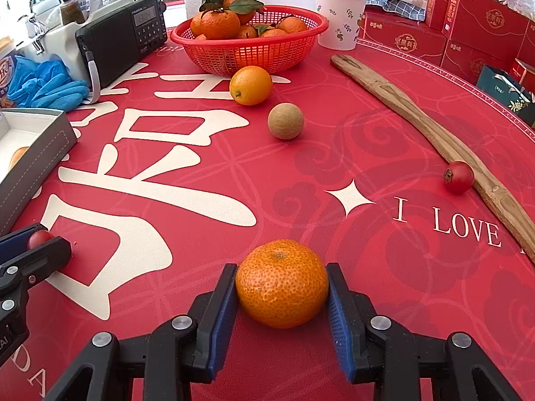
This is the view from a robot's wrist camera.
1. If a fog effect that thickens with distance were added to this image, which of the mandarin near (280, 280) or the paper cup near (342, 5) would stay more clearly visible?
the mandarin
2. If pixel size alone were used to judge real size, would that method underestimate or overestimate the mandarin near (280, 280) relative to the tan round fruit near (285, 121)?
overestimate
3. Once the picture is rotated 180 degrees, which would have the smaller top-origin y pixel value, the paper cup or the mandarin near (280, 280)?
the mandarin
